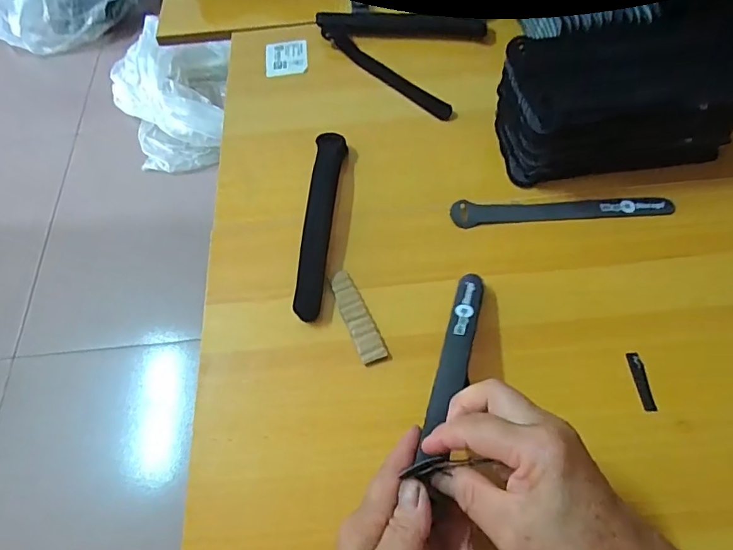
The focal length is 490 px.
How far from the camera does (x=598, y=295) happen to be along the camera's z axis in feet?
1.276

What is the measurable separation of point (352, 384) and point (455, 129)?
28.7 centimetres

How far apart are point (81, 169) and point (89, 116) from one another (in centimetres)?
17.5

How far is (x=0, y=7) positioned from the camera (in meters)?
1.517

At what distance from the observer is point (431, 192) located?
0.469m

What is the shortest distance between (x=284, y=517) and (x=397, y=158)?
0.340 metres

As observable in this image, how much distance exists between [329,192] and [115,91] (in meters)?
1.130

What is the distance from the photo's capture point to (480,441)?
0.262 metres

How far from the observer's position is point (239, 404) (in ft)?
1.251

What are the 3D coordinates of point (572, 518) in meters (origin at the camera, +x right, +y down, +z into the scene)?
(0.097, 0.115, 0.231)

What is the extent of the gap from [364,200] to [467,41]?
23.6cm

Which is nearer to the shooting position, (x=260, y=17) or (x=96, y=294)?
(x=260, y=17)

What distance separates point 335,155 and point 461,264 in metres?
0.163

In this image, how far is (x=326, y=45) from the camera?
58.3cm

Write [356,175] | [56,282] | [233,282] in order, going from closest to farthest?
[233,282] < [356,175] < [56,282]

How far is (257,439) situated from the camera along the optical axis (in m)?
0.366

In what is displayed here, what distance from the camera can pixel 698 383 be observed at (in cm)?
35.7

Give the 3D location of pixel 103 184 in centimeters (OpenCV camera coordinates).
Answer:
(-70.2, -24.2, 130.5)

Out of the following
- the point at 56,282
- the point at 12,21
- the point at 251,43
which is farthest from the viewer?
the point at 12,21

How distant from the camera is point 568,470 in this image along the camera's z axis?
0.782 feet

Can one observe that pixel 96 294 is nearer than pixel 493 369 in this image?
No

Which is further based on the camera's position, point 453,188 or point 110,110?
point 110,110

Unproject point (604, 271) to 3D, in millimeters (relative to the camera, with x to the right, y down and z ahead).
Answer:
(190, -3, 390)
